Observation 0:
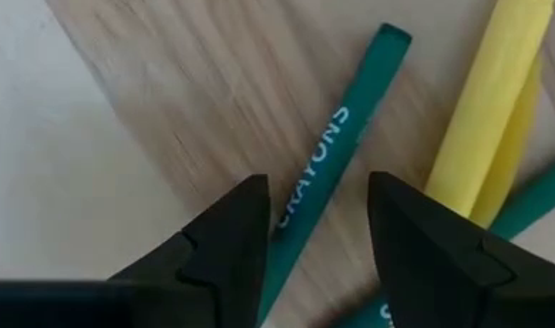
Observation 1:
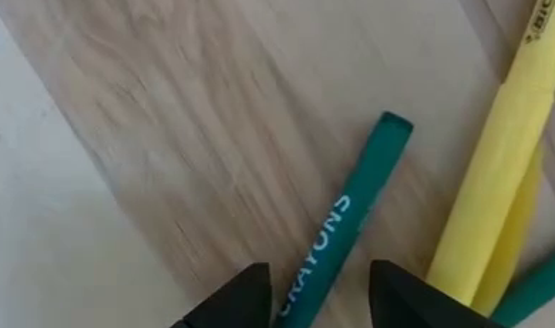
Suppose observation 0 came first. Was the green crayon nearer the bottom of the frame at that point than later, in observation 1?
no
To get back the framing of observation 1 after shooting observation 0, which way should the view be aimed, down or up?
up
